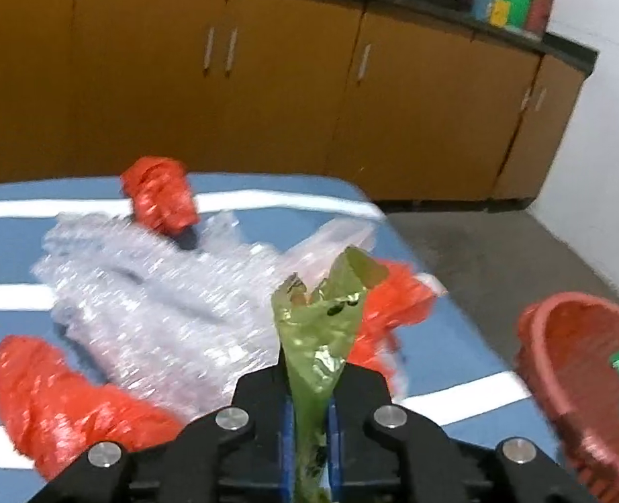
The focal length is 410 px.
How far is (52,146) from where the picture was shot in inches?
35.78

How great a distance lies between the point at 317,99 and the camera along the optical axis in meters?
1.110

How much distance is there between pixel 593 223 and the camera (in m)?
1.484

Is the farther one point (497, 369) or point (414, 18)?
point (414, 18)

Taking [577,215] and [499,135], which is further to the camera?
[577,215]

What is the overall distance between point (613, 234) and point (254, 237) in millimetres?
1661

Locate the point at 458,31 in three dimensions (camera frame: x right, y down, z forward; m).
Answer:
(0.469, -0.684, 1.106)

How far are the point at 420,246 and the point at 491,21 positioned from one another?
1.056 meters

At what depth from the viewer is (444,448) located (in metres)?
0.068

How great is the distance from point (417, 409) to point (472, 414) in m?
0.043

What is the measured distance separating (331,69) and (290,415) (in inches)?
44.18

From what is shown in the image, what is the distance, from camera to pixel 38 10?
688 millimetres

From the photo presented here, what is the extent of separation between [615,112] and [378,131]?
107.7 centimetres

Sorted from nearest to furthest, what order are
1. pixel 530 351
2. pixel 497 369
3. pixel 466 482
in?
pixel 466 482 < pixel 497 369 < pixel 530 351

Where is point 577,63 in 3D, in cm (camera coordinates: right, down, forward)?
(111.6, -76.9, 132.7)

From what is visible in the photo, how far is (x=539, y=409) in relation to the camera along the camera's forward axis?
0.282 meters

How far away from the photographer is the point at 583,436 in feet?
0.834

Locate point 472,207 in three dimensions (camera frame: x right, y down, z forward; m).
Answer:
(0.718, -0.190, 1.714)

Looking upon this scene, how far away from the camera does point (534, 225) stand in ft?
5.625

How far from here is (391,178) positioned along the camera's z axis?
138.5cm

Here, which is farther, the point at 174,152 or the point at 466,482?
the point at 174,152

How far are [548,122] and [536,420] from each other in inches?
63.33

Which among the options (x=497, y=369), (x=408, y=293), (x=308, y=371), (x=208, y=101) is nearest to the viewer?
(x=308, y=371)
